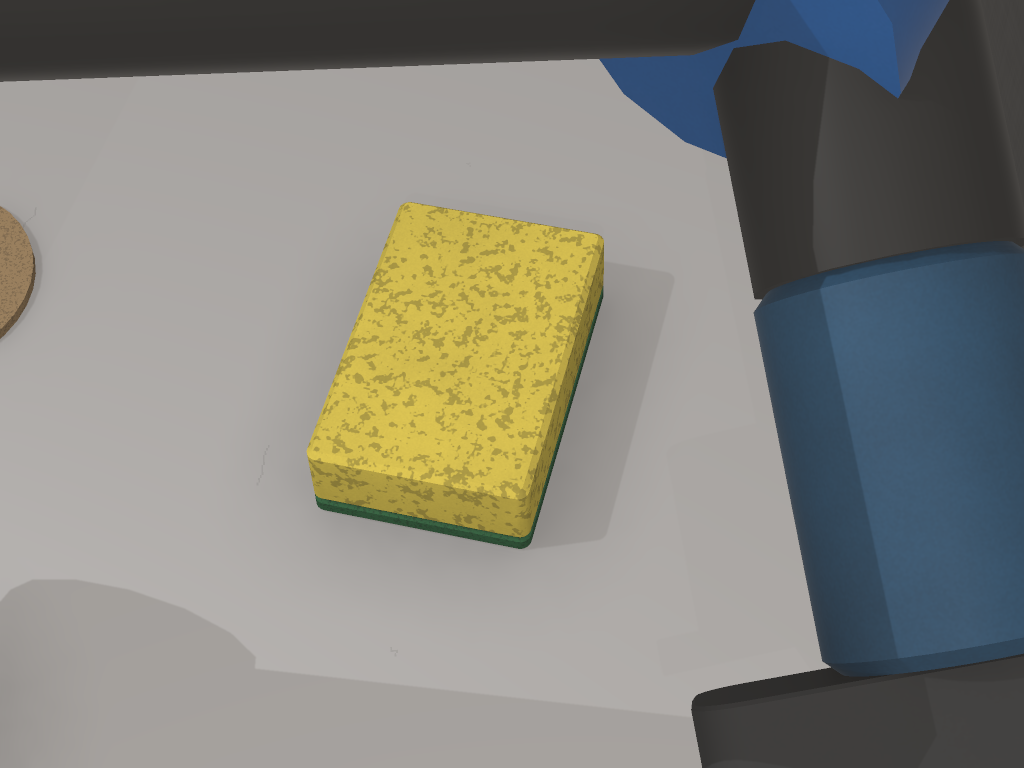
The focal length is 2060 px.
Question: How far off is the sponge at (x=459, y=375) from whoever took this picture (millimeters)?
Answer: 673 mm.

Question: what is distance of the spot at (x=998, y=370) to the camera
Use millimeters.
Answer: 360 mm.

Question: From the camera's point of view, which is nearer: the spot at (x=417, y=526) or the spot at (x=764, y=290)?
Answer: The spot at (x=764, y=290).

Question: Report the depth value at the spot at (x=455, y=417). Use millimeters.
Answer: 663 mm.

Question: Tell me the distance from the camera to the spot at (x=325, y=153). Use millimeters.
Answer: 778 mm.

Question: What is the distance between the camera and the spot at (x=516, y=635) (millimeters)?
Answer: 650 mm.

